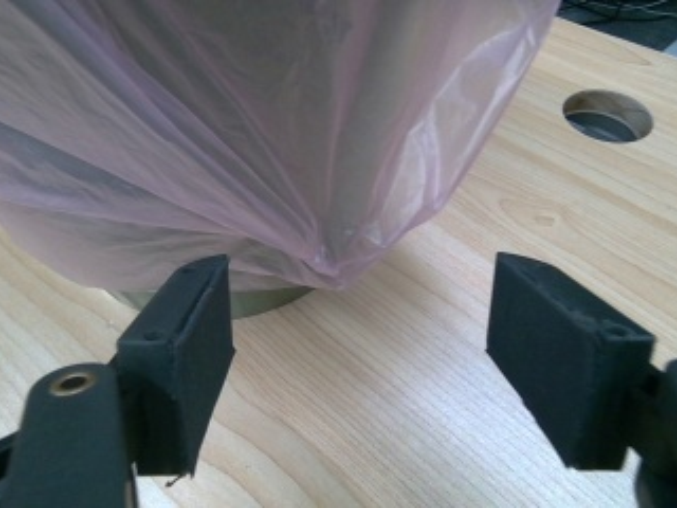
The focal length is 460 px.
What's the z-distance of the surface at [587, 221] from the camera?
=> Looks like 231 millimeters.
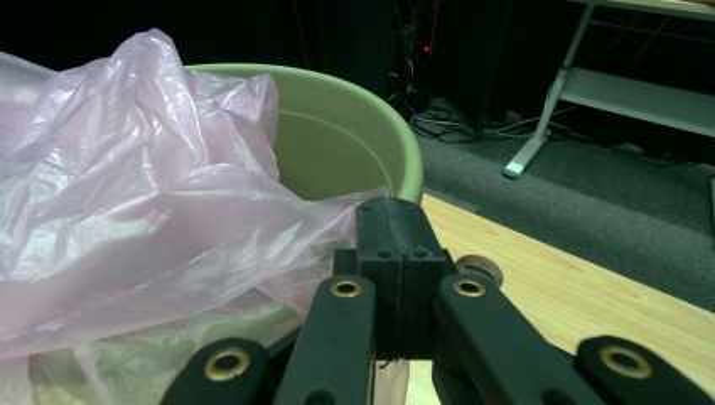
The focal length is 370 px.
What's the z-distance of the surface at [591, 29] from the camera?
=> Looks like 1536 millimeters.
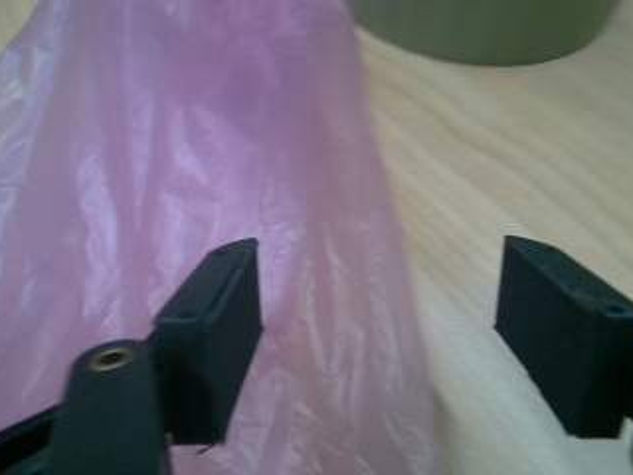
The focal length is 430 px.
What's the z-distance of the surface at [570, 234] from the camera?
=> Looks like 152 millimeters.
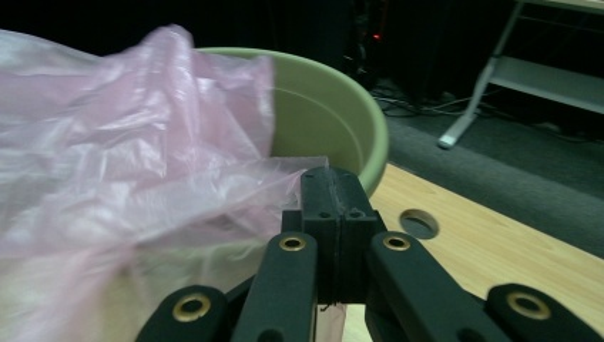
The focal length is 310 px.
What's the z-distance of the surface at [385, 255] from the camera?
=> Looks like 65 millimeters.
